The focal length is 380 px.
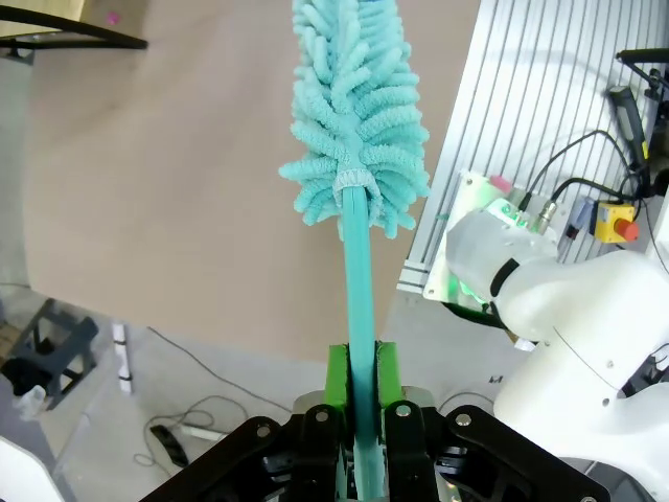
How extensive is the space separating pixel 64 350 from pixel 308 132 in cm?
176.0

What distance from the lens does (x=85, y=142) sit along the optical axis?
42.2 cm

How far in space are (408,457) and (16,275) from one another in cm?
214.9

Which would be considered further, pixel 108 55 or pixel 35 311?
pixel 35 311

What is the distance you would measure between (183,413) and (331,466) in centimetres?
199.9

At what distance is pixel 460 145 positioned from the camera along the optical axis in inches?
23.19

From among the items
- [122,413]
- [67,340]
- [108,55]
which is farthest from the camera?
[122,413]

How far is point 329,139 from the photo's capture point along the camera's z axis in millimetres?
141

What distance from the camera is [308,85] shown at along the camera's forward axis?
0.145 metres

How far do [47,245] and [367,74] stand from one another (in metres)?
0.577

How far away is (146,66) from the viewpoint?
39.2 centimetres

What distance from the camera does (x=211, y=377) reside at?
5.433 feet

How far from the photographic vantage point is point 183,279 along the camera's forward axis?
1.654ft

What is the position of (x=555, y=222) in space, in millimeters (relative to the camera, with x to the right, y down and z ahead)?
(406, -66, 629)

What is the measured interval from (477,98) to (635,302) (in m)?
0.414

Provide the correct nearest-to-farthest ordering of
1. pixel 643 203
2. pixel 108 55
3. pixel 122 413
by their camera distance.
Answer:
pixel 108 55, pixel 643 203, pixel 122 413

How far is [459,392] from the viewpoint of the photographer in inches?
68.87

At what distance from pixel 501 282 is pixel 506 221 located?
0.495ft

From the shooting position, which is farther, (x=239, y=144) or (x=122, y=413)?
(x=122, y=413)

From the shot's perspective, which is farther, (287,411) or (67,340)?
(287,411)

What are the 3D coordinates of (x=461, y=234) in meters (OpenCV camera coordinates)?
(0.207, -0.039, 0.614)

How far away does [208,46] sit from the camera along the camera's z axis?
0.390 metres

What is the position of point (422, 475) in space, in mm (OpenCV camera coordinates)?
(19, 49, 75)
